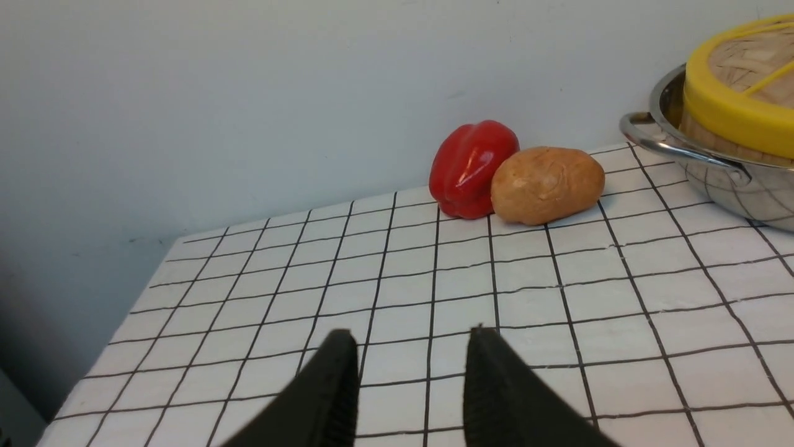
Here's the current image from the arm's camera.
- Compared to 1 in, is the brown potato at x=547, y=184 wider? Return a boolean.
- true
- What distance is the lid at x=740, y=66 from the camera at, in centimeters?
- The lid at x=740, y=66 sits about 40.7 cm away.
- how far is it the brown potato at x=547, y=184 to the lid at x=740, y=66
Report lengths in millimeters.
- approx 158 mm
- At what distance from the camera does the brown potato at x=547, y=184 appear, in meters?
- It's 0.442 m away.
